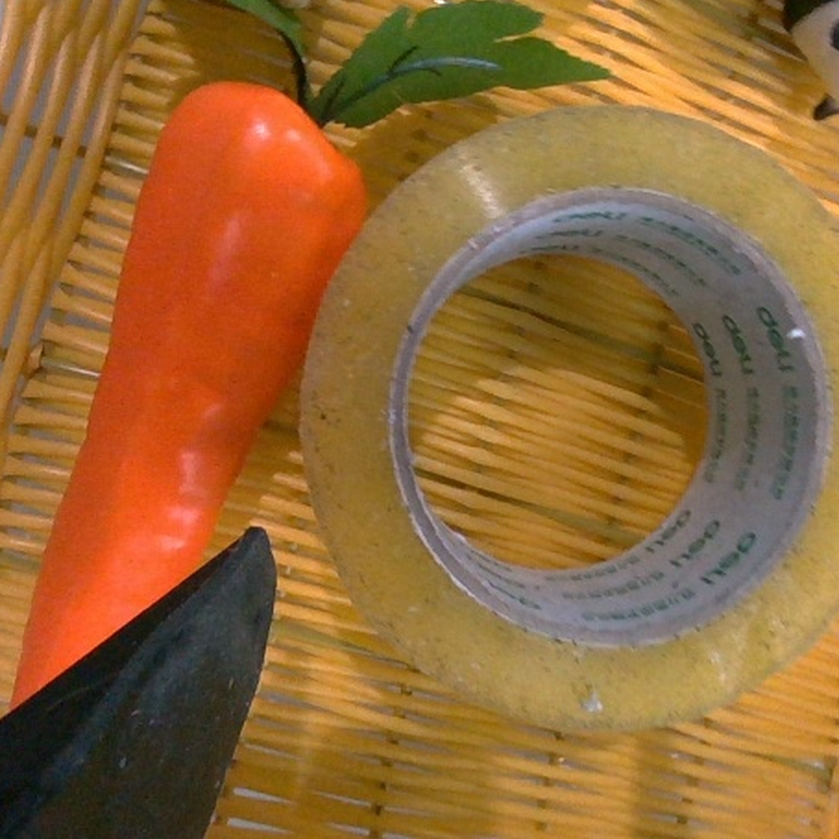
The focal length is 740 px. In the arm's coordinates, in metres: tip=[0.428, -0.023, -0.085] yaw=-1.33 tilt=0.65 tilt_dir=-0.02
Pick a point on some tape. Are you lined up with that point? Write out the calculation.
Tape: at (590, 662)
Where the gripper would land if lowered vertically: (464, 527)
Offset right in the image ≈ 0.014 m
Offset up in the image ≈ -0.020 m
Image right, in the arm's axes = (cos(yaw), sin(yaw)) = (cos(-1.33), sin(-1.33)) = (0.238, -0.971)
Image up, in the arm's axes = (-sin(yaw), cos(yaw)) = (0.971, 0.238)
Move = offset right * image right + offset up * image up = 0.014 * (0.238, -0.971) + (-0.020) * (0.971, 0.238) = (-0.016, -0.018) m
Target = tip + move = (0.428, -0.023) + (-0.016, -0.018) = (0.412, -0.041) m
Length of the move = sqrt((-0.016)^2 + (-0.018)^2) = 0.024 m
Lined up (within 0.02 m)? 0.024 >= 0.02, so no
